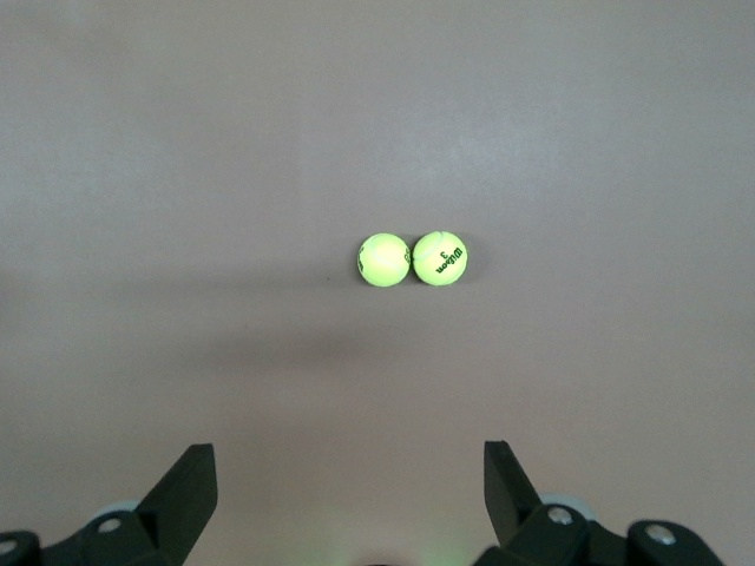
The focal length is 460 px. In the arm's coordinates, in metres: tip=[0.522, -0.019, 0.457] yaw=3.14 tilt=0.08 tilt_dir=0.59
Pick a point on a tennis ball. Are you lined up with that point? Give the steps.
Tennis ball: pixel (383, 258)
Spot straight below the gripper: (389, 280)
Gap right in the picture ≈ -0.006 m
Gap up in the picture ≈ 0.028 m
Picture right, in the arm's axes = (cos(yaw), sin(yaw)) = (cos(3.14), sin(3.14)) = (-1.000, 0.002)
Picture up, in the arm's axes = (-sin(yaw), cos(yaw)) = (-0.002, -1.000)
Move = gap right × picture right + gap up × picture up = -0.006 × (-1.000, 0.002) + 0.028 × (-0.002, -1.000) = (0.006, -0.028) m
Goal = tip + move = (0.522, -0.019) + (0.006, -0.028) = (0.528, -0.047) m
Length of the move = √(0.006² + (-0.028)²) = 0.029 m
Lined up (within 0.02 m)? 0.029 ≥ 0.02, so no
